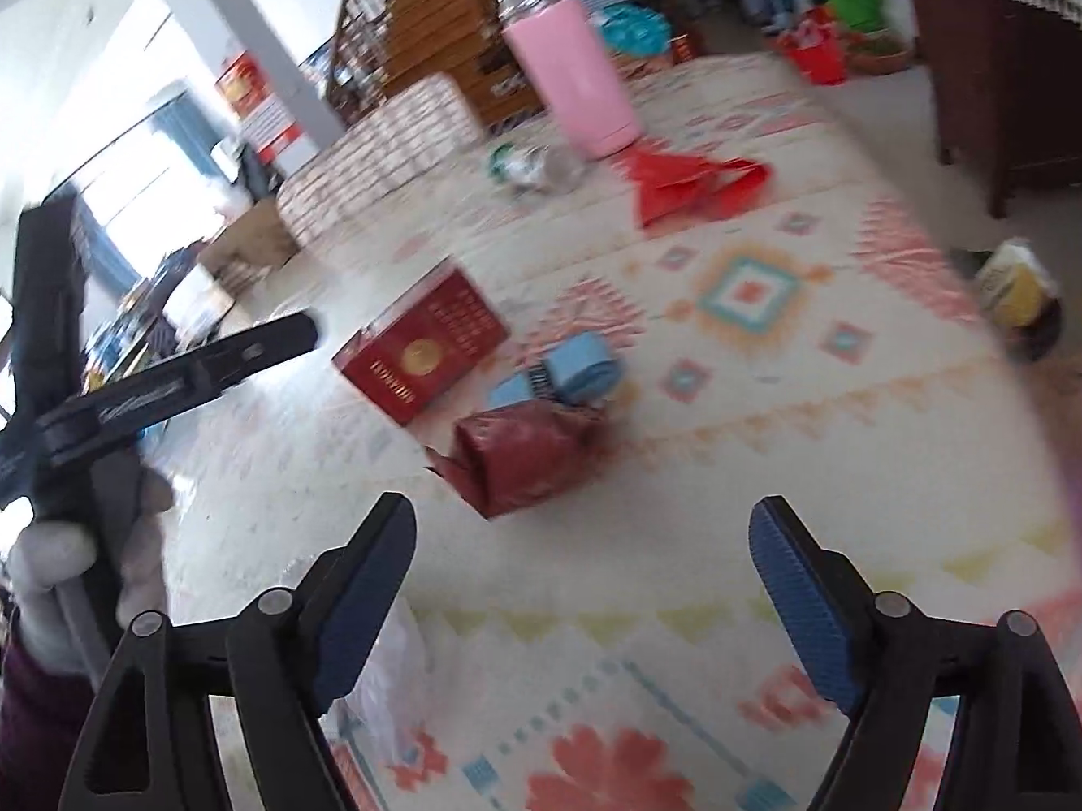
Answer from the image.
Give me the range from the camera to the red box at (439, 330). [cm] 26.6
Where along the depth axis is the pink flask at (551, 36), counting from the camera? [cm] 33.2
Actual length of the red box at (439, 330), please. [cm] 8.6
